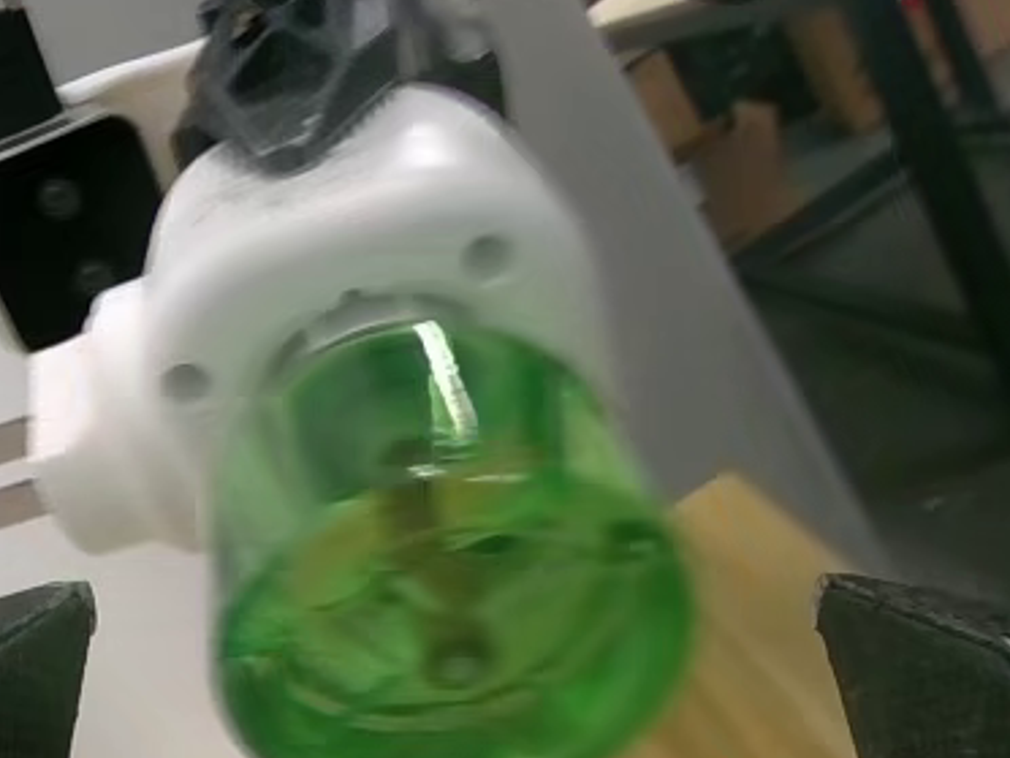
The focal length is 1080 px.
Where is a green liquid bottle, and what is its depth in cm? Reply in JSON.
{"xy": [457, 609], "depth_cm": 10.6}
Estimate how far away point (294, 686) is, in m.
0.108
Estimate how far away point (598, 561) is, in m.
0.104
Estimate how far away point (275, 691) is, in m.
0.108
